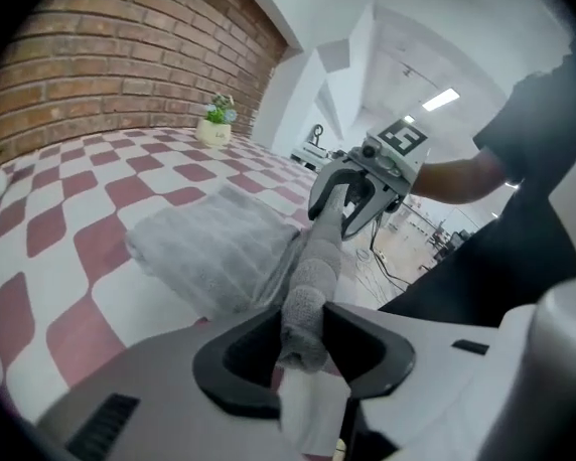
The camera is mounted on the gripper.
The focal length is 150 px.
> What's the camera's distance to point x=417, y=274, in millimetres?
approx. 2046 mm
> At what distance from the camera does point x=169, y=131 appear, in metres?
approx. 0.441 m
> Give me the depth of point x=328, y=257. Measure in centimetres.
approx. 13.4 cm
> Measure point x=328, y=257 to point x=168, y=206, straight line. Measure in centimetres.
approx. 22.3 cm
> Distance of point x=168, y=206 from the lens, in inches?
approx. 7.4 in
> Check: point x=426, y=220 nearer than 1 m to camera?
no
